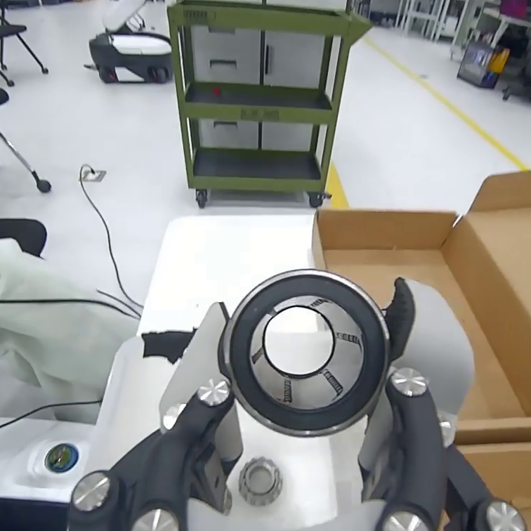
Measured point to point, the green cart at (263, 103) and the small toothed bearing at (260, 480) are 59.4 in apart.
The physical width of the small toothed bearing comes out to 1.5 in.
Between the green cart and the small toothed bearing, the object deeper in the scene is the green cart.
